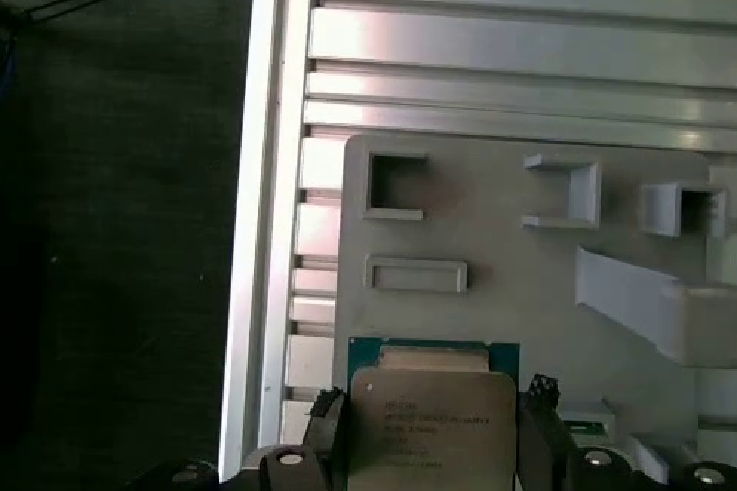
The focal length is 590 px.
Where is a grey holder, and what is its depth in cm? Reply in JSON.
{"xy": [699, 325], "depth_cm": 20.8}
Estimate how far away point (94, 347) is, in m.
1.19
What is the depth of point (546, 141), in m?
0.36
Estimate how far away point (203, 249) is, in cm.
119.7
